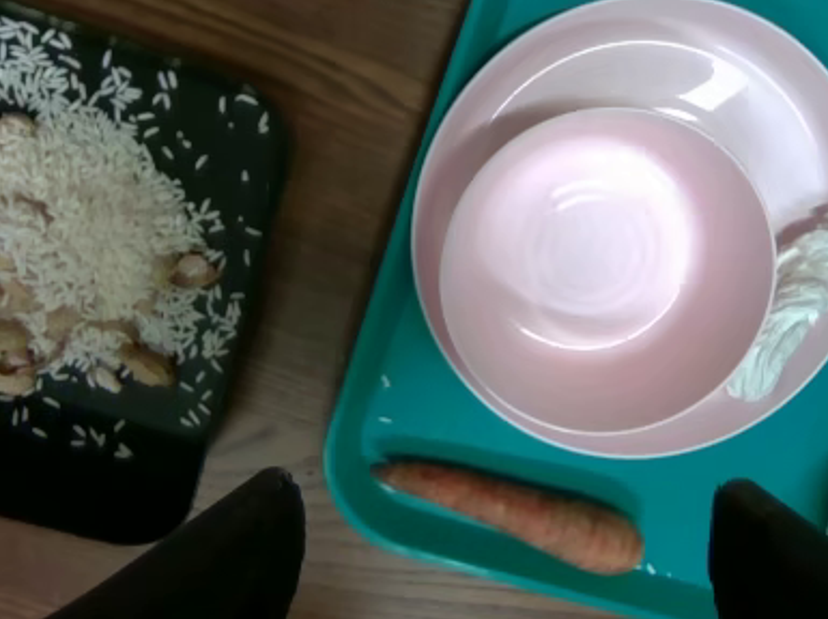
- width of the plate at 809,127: 18.3 cm.
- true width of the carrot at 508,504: 2.3 cm.
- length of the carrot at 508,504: 11.6 cm.
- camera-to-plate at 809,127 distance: 27.5 cm.
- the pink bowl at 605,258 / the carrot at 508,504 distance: 11.4 cm.
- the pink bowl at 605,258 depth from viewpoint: 28.8 cm.
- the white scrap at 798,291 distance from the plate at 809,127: 6.5 cm.
